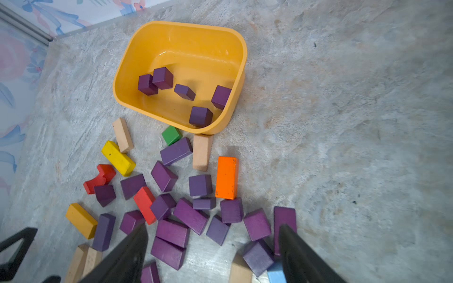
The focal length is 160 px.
Question: What's the actual width across one of the purple bricks, in cm? Digits only.
Answer: 3.9

